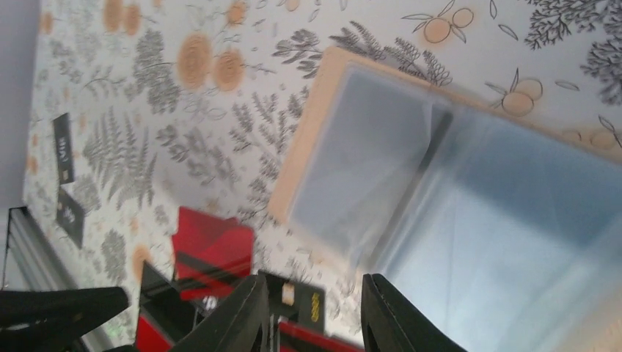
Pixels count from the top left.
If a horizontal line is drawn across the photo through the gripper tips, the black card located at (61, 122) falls above it.
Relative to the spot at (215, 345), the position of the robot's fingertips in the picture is higher.
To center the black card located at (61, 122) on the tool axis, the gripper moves 33cm to the left and 3cm down.
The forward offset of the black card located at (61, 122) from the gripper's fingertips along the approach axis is 30cm.
